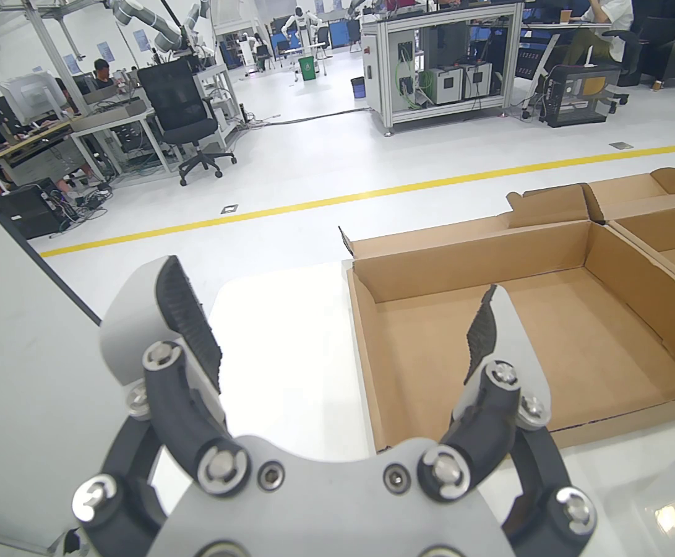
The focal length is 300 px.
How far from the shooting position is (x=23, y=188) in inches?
90.86

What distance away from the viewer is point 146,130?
287.0 cm

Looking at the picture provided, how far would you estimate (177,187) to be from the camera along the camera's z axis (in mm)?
2815

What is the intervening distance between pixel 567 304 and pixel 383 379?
25.3cm

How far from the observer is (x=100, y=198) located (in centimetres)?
293.8

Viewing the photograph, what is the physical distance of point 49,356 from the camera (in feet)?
1.40

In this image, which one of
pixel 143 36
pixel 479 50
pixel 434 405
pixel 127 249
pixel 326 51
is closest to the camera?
pixel 434 405

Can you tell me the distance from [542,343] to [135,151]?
4695mm

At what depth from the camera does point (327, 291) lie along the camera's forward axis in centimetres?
44.8

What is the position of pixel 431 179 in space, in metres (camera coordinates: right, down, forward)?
(0.681, -0.714, 2.121)

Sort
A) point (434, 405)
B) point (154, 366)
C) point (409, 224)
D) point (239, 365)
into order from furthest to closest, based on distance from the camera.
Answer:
1. point (409, 224)
2. point (239, 365)
3. point (434, 405)
4. point (154, 366)

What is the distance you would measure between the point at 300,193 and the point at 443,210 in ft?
3.58

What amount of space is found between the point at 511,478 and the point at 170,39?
13.369 ft

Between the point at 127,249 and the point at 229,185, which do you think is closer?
the point at 127,249

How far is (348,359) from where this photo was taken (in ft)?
1.18

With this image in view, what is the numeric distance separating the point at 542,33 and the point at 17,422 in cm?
395.1

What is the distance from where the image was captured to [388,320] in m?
0.38

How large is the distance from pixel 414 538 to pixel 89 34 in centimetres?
575.2

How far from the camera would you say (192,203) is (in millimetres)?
2503

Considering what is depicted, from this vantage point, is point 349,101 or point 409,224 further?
point 349,101

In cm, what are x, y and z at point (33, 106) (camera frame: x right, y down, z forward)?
(-313.9, -177.2, 269.1)

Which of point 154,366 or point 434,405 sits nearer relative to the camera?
point 154,366

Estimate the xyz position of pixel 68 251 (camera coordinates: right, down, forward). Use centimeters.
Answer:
(-215.9, -21.4, 223.5)
